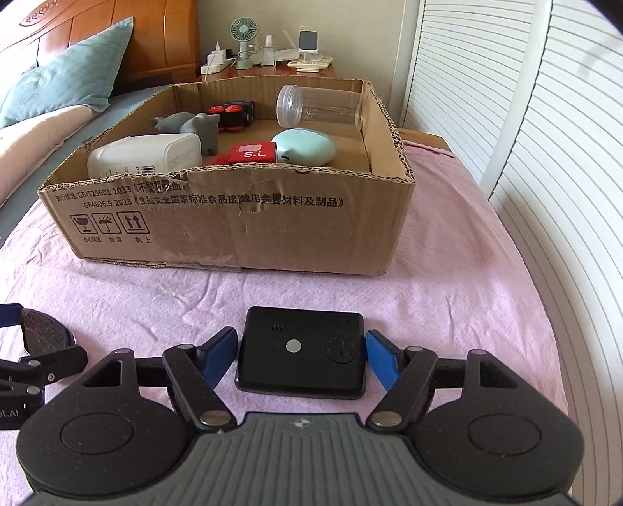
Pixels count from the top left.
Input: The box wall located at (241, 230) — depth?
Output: ~15.8cm
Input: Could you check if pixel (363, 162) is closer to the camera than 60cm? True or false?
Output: true
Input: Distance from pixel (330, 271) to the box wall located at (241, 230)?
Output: ~6.0cm
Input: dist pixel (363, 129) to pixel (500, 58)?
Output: ~47.6cm
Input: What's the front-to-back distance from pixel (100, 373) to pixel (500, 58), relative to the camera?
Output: ~31.9cm
